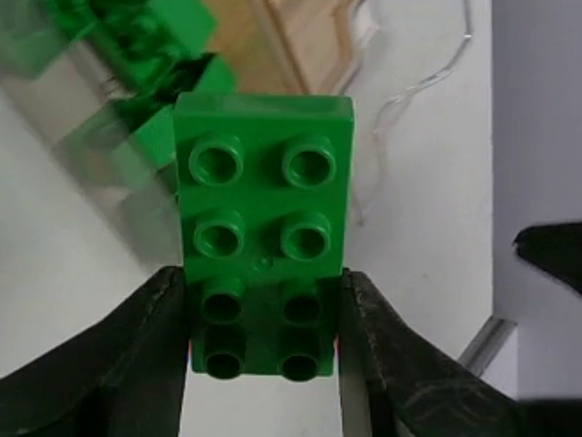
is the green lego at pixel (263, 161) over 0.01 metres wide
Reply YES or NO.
YES.
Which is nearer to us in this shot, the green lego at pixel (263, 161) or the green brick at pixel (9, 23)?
The green lego.
